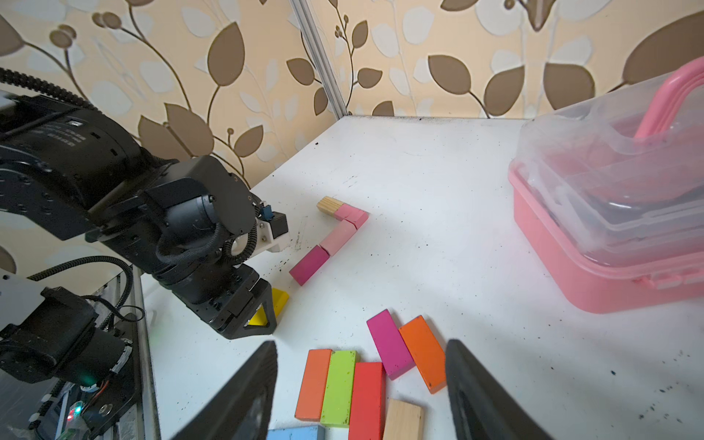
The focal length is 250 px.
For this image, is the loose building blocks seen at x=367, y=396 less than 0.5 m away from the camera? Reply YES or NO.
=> YES
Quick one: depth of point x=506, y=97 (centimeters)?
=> About 49.2 cm.
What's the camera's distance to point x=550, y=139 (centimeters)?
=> 22.2 cm, roughly.
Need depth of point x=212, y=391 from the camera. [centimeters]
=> Point x=212, y=391 sits about 31.2 cm away.
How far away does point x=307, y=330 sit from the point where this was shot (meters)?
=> Around 0.323 m.
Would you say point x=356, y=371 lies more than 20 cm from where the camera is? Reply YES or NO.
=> YES
